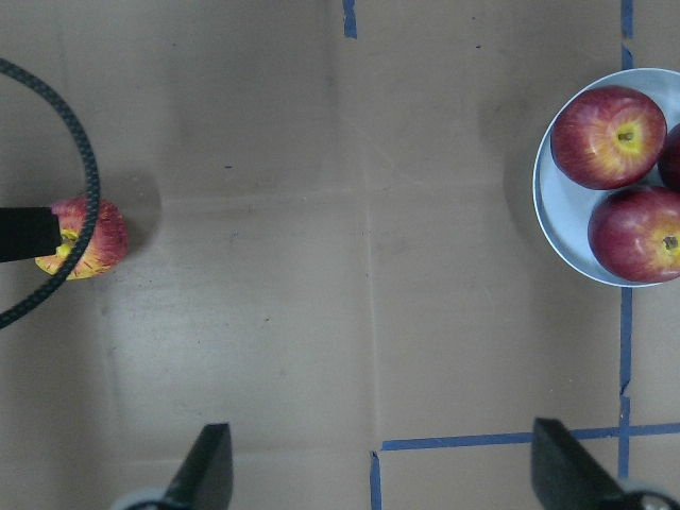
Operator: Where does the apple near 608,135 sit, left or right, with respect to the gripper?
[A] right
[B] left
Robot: A
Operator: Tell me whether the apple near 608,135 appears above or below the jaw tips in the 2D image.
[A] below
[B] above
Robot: B
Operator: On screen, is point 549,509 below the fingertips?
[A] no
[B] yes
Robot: B
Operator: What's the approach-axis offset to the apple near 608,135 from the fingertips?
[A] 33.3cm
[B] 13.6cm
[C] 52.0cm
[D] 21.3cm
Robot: D
